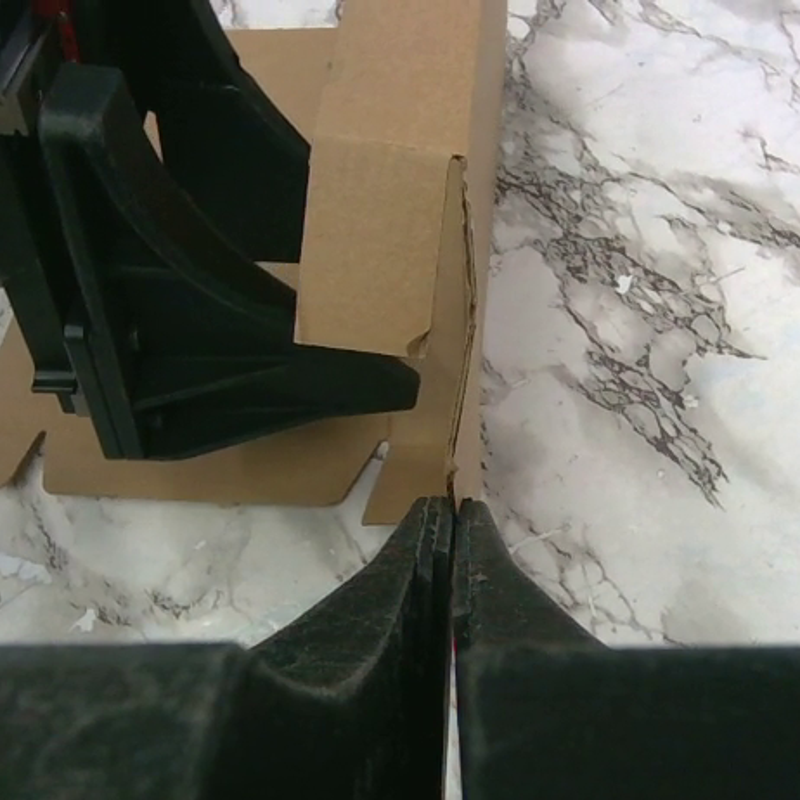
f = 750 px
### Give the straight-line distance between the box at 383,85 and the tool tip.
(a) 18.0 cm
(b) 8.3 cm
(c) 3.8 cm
b

